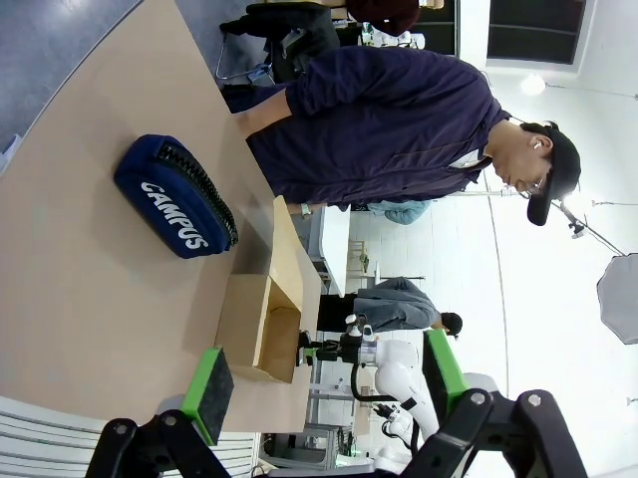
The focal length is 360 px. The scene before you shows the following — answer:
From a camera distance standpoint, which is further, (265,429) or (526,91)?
(526,91)

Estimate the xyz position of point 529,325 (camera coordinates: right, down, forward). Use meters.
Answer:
(2.648, 1.021, 3.998)

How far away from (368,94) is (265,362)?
68.7 cm

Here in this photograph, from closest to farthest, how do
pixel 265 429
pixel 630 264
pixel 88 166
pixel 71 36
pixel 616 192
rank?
pixel 88 166, pixel 265 429, pixel 71 36, pixel 630 264, pixel 616 192

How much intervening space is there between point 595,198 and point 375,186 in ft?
14.53

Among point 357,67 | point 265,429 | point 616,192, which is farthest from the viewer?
point 616,192

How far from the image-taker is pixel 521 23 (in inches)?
148.62

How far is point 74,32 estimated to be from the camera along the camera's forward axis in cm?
104.2

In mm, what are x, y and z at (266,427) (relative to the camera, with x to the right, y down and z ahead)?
(-145, 483, 864)

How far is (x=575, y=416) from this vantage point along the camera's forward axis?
322.6cm

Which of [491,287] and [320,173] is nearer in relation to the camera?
[320,173]

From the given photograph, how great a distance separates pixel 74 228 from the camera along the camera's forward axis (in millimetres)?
337

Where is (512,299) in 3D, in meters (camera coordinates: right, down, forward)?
(2.489, 0.708, 4.222)

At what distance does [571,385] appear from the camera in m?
3.44

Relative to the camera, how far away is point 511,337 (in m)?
4.01

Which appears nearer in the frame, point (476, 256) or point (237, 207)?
point (237, 207)

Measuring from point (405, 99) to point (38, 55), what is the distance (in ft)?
4.27

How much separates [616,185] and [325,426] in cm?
466.4

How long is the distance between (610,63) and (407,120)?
529.6 centimetres

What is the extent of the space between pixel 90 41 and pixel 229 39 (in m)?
1.39

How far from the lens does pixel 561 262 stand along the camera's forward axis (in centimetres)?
419.7

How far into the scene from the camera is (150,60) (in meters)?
0.44

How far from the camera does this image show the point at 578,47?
381.3 centimetres
